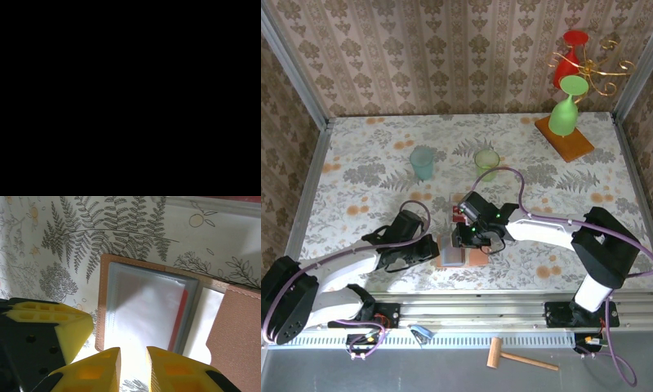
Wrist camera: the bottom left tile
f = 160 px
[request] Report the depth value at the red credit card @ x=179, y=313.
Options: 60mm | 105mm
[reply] 105mm
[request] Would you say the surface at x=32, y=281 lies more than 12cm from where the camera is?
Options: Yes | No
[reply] Yes
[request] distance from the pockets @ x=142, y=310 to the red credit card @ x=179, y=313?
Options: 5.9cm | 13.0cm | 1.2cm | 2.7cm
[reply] 2.7cm
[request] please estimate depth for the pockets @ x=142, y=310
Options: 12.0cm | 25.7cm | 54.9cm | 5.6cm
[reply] 12.0cm
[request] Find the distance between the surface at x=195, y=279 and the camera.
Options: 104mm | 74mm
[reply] 104mm
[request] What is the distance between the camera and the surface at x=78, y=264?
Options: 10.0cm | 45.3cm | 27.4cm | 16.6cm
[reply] 16.6cm
